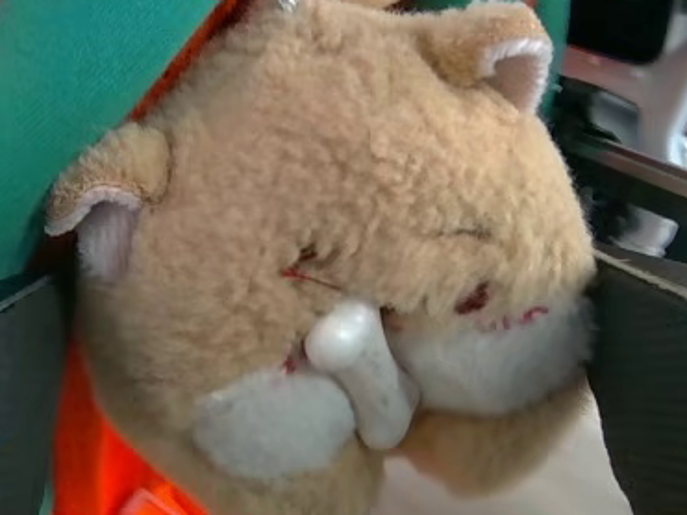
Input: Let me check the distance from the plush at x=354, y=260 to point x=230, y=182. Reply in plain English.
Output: Roughly 1.7 centimeters in a straight line.
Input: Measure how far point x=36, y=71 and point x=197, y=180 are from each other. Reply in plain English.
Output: About 2.2 centimeters.
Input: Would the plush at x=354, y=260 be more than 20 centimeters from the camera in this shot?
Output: no
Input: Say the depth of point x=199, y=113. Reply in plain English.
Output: That's 8.8 centimeters.
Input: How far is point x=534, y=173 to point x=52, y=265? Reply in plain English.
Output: I get 6.0 centimeters.
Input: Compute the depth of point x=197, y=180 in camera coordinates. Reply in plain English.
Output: Looks like 8.7 centimeters.
